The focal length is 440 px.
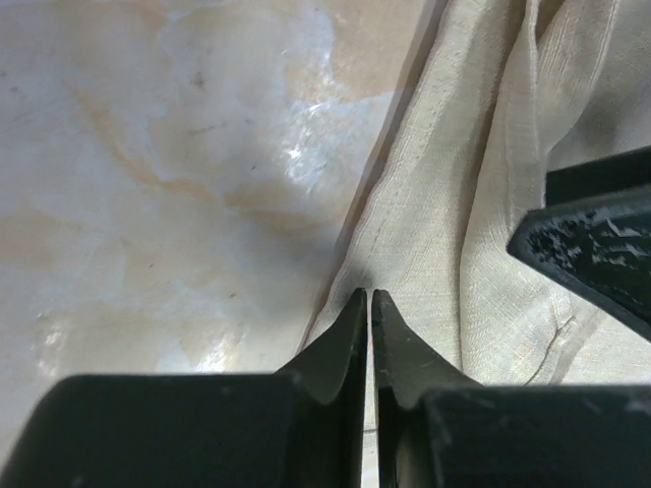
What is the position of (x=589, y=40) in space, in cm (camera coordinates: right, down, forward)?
(8.4, -6.5, 13.1)

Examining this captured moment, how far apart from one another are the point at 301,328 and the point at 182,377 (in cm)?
11.8

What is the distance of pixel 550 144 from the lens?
14.7 cm

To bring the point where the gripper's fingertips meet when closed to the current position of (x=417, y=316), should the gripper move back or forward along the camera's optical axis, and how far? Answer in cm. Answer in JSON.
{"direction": "forward", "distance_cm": 1.9}

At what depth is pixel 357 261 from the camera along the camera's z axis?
0.144m

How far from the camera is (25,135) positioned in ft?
0.310

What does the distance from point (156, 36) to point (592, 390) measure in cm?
9.9

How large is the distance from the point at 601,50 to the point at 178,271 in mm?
148

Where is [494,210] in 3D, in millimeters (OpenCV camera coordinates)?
(59, -12, 148)

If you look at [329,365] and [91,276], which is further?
[91,276]

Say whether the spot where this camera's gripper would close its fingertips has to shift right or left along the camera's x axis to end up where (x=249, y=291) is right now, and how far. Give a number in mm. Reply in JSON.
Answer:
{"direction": "left", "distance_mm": 38}

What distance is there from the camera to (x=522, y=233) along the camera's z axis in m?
0.114

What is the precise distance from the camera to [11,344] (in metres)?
0.116

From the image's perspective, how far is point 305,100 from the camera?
0.112m

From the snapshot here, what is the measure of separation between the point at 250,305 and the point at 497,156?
9.2 centimetres

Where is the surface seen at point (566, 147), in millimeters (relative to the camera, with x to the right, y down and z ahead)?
(89, -36, 154)

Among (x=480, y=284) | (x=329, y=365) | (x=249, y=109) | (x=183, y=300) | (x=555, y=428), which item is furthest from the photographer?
(x=480, y=284)

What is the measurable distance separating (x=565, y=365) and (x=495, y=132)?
0.499 ft

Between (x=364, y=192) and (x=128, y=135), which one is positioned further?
(x=364, y=192)

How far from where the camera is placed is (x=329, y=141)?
120mm

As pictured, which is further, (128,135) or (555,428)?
(128,135)

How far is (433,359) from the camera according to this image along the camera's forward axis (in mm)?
86

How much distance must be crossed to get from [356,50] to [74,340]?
10.5 centimetres

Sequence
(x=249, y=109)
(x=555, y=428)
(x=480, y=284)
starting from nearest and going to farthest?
(x=555, y=428) → (x=249, y=109) → (x=480, y=284)

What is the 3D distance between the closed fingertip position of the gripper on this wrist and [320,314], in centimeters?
1.7

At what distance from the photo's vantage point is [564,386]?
3.2 centimetres

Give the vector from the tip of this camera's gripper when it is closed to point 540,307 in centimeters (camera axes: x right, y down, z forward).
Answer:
(8.1, 0.9, 4.0)
